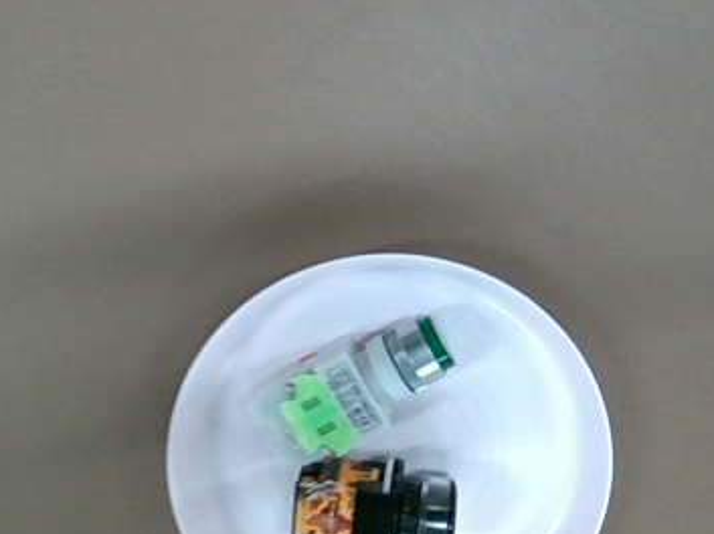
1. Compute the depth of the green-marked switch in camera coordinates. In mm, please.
307
